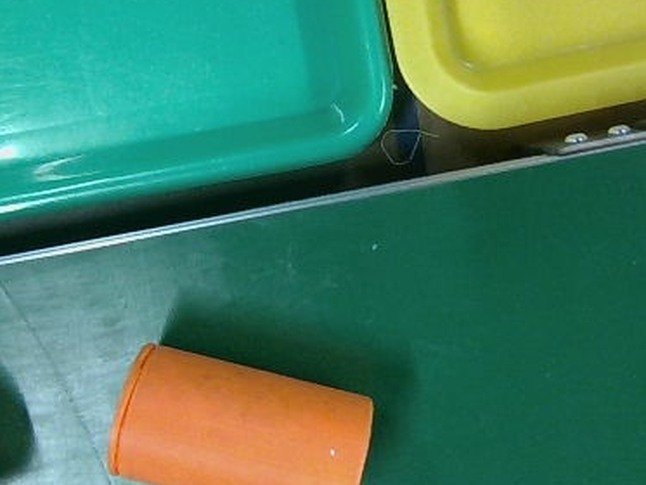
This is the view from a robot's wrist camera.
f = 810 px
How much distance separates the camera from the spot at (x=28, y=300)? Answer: about 0.285 meters
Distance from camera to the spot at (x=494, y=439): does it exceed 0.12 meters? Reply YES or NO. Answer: YES
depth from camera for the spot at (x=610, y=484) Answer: about 0.285 meters
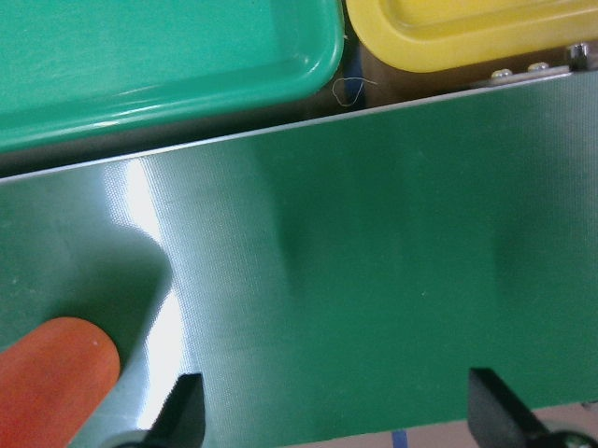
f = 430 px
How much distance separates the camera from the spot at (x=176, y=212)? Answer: about 0.181 meters
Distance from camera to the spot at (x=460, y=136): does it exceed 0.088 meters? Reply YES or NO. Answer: YES
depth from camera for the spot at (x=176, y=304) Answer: about 0.192 meters
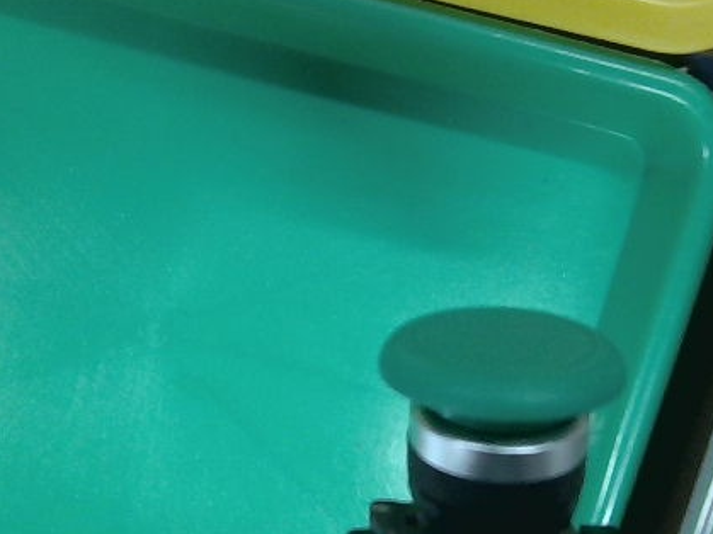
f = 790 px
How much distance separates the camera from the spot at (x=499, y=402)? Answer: about 0.124 meters
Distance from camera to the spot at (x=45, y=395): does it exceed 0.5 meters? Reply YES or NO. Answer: NO
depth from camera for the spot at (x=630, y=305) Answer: about 0.251 meters
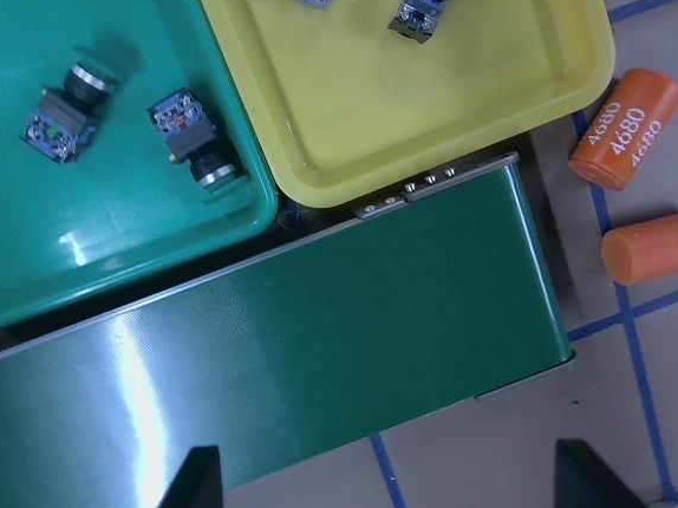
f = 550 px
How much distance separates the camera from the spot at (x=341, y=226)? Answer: about 0.371 meters
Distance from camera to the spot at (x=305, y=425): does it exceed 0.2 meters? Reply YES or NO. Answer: YES
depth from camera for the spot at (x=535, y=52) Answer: about 0.418 meters
